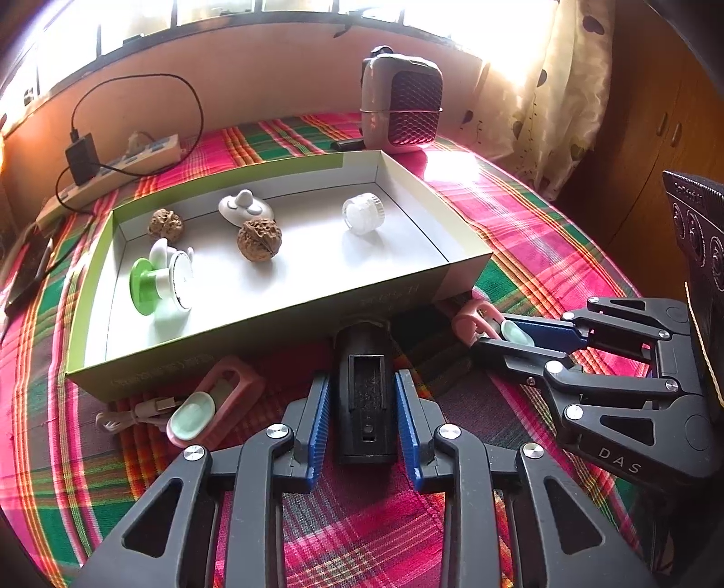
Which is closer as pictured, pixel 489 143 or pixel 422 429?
pixel 422 429

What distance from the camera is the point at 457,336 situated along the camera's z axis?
15.2 centimetres

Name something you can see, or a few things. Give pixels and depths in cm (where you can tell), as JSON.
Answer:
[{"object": "beige cable", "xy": [116, 424]}, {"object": "curtain", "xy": [561, 82]}, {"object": "white jar", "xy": [362, 214], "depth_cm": 18.2}, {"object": "small heater", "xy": [401, 102], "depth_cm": 24.7}, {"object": "charger", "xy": [82, 160]}, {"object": "green spool", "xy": [156, 283], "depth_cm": 12.1}]

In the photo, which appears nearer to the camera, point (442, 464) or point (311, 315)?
point (442, 464)

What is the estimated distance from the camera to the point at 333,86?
0.396 meters

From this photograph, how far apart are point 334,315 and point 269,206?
0.116 metres

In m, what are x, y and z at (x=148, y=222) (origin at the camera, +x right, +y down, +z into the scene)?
(-0.173, -0.069, 0.170)

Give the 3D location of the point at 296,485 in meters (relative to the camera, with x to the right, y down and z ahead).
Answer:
(-0.018, 0.050, 0.065)

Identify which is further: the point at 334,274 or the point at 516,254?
the point at 516,254

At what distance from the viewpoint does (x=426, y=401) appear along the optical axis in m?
0.096

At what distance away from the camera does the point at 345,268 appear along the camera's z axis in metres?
0.175

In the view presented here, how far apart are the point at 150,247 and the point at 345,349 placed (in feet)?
0.580

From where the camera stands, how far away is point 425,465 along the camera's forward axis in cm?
6.9

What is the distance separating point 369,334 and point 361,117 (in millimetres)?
278

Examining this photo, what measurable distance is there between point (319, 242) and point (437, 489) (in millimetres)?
164

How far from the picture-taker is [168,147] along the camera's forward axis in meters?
0.253

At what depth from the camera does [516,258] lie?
21.1 centimetres

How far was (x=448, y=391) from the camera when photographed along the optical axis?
5.23 inches
